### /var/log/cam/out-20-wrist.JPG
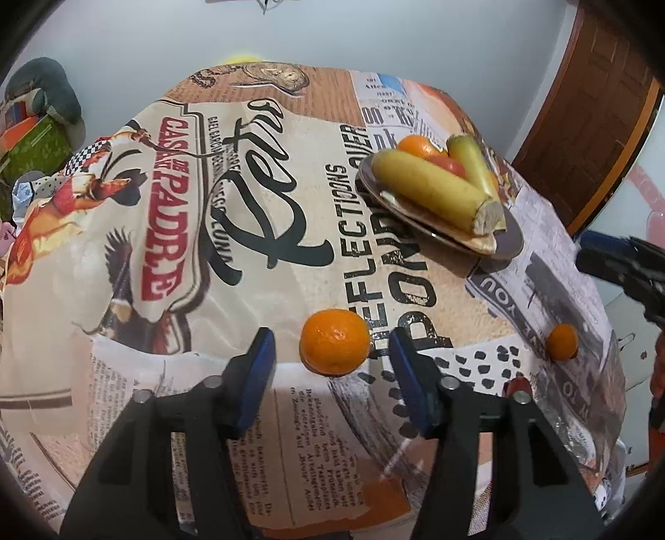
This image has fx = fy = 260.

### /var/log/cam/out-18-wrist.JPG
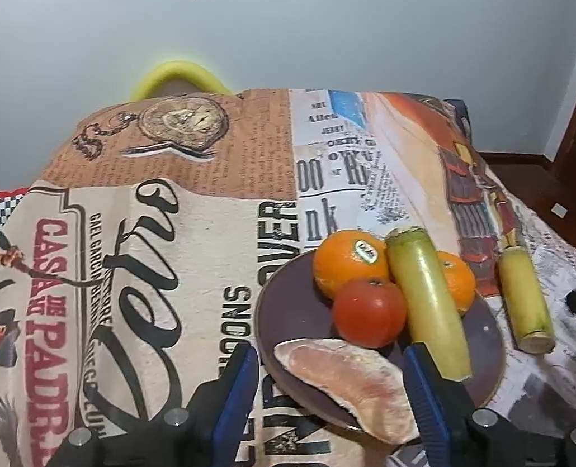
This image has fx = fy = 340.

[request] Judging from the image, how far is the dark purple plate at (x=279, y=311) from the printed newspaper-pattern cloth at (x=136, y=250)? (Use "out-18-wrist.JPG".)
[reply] They're about 0.138 m apart.
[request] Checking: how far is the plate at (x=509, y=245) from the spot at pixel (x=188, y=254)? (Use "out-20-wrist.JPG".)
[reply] They're about 0.277 m apart.
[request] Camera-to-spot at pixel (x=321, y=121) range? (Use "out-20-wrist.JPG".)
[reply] I'd estimate 0.326 m.
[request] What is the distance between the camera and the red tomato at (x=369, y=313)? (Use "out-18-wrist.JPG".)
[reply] Around 0.204 m.
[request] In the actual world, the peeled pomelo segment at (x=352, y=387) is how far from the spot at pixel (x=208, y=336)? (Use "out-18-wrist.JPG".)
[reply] Somewhere around 0.115 m.
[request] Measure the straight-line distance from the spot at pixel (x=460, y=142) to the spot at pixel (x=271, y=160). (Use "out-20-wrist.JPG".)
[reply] Close to 0.197 m.
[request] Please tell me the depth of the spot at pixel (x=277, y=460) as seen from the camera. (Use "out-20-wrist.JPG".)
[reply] Its depth is about 0.094 m.
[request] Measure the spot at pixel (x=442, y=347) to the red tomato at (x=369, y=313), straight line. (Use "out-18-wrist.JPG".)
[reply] I'd say 0.053 m.
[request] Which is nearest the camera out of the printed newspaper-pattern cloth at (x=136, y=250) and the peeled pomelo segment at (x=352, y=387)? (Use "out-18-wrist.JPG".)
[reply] The peeled pomelo segment, it seems.
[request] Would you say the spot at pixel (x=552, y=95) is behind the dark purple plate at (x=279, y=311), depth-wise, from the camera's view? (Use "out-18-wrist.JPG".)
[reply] Yes.
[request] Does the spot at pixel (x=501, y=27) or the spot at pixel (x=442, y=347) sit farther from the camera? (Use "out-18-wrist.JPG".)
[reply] It would be the spot at pixel (x=501, y=27).
